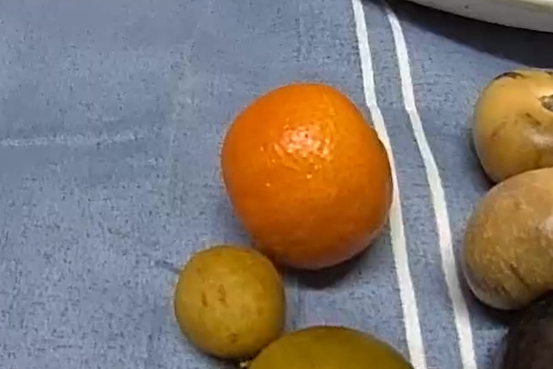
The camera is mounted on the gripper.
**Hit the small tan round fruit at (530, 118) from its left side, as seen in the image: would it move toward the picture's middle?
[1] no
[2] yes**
1

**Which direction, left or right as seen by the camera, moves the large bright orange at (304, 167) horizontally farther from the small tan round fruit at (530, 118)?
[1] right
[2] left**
2

